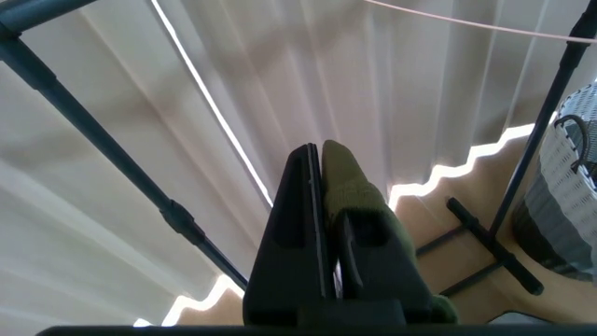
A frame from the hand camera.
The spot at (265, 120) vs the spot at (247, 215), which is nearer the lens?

Going with the spot at (265, 120).

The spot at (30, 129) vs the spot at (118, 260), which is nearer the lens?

Going with the spot at (30, 129).

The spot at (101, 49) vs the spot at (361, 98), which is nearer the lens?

Going with the spot at (101, 49).

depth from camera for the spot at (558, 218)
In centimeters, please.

Somewhere near 83.8 cm.

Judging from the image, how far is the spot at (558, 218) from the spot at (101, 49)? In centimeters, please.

Straight line: 116.2 cm.

